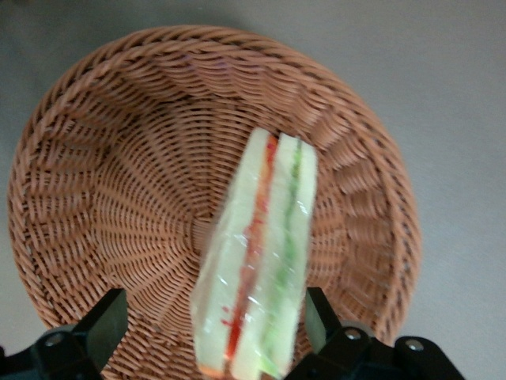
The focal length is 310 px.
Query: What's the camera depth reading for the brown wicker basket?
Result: About 251 millimetres
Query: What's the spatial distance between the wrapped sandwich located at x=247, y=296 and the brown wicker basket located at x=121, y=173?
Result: About 161 millimetres
